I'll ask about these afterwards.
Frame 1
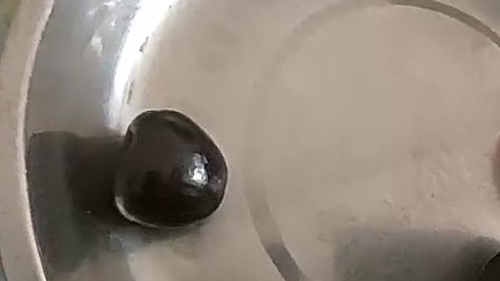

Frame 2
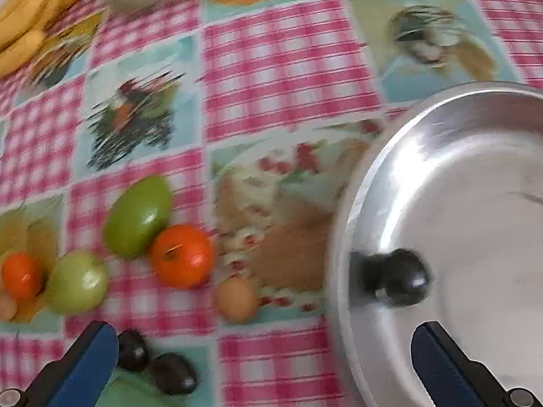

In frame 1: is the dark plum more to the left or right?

Left.

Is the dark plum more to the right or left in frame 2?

Right.

